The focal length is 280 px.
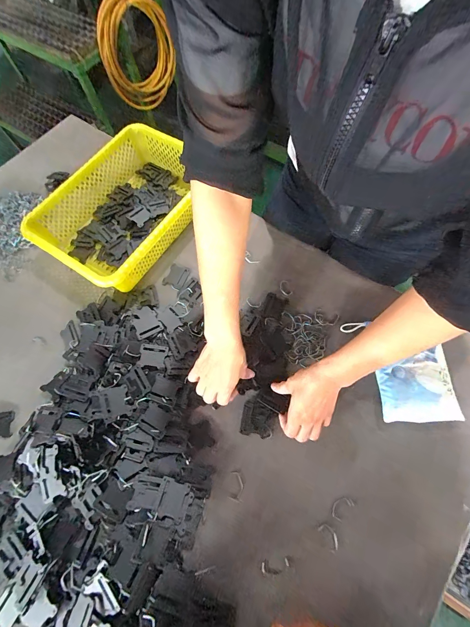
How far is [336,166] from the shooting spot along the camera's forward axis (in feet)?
0.71

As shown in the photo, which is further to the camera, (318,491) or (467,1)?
(318,491)

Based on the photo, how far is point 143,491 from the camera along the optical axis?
0.42m

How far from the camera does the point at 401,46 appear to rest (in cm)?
15.1

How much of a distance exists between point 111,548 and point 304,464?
309mm

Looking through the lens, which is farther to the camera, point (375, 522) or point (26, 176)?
point (26, 176)

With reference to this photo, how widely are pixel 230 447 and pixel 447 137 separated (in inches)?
17.81

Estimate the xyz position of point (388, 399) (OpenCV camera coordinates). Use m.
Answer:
(0.249, 0.139, 0.456)

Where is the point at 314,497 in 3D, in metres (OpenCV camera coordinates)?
(0.121, 0.280, 0.429)

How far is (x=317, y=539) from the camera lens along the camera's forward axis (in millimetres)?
407

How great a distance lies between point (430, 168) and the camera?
0.716 feet

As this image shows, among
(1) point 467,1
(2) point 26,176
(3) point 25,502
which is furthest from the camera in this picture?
(2) point 26,176

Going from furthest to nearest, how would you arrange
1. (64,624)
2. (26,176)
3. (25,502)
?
1. (26,176)
2. (25,502)
3. (64,624)

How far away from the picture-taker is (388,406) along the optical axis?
0.45m

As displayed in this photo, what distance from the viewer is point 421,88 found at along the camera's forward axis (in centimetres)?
17.9

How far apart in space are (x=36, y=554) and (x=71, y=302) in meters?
0.41

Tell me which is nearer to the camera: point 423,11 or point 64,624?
point 423,11

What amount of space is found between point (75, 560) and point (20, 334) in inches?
15.68

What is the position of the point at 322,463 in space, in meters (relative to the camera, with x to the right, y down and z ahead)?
(0.138, 0.238, 0.446)

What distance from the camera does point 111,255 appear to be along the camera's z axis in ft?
1.97

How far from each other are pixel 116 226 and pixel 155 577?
631 mm

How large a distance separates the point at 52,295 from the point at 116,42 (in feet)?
4.27

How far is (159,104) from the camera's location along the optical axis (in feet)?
5.25
